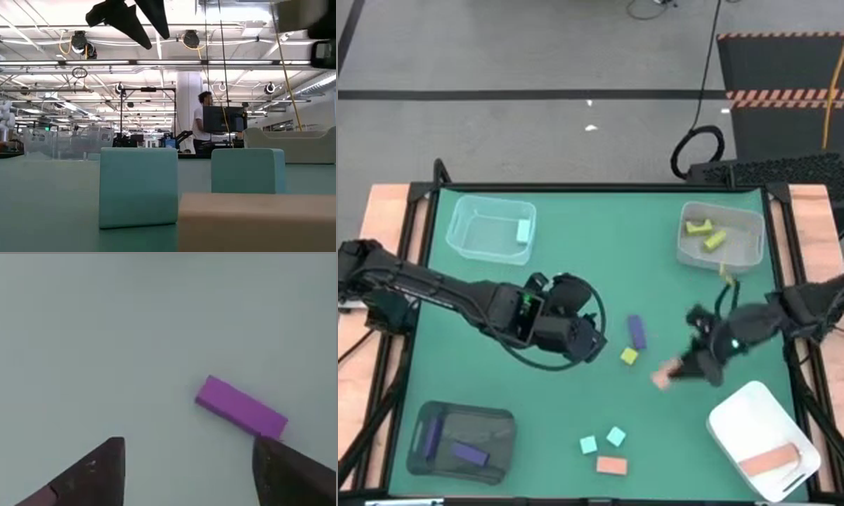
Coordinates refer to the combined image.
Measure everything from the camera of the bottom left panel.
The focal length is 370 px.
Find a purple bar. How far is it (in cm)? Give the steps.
Position in the image: (240, 407)
Endpoints: (202, 387), (282, 433)
Size in the image = sqrt((282 - 202)^2 + (433 - 387)^2) = 92 px
Physical size: about 7.6 cm
Distance from the camera = focal length * physical size / size in the image = 370 * 7.6 / 92 = 30.6 cm
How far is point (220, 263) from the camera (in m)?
0.379
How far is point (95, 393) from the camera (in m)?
0.321
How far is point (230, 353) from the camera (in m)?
0.341
